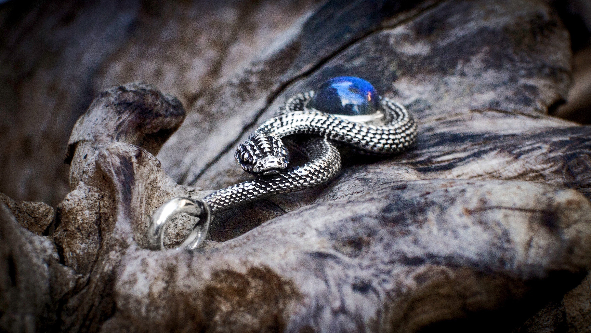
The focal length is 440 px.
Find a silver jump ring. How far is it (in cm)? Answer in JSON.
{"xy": [172, 212], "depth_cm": 5.0}
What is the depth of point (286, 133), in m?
0.068
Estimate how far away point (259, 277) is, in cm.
4.6
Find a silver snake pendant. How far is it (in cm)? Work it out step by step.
Pixel: (320, 142)
Endpoints: (148, 237), (391, 100)
Span in pixels = sqrt((391 - 148)^2 + (237 - 100)^2) = 279 px
Real span: about 4.3 cm
Depth = focal length * real span / span in pixels = 440 * 4.3 / 279 = 6.8 cm
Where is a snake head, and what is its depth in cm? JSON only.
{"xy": [262, 154], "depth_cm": 5.8}
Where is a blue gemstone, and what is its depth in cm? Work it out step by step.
Pixel: (346, 97)
Endpoints: (312, 97), (379, 98)
Span in pixels = sqrt((379 - 312)^2 + (98 - 97)^2) = 67 px
Real span: about 1.1 cm
Depth = focal length * real span / span in pixels = 440 * 1.1 / 67 = 7.2 cm
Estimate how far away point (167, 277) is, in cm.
4.6
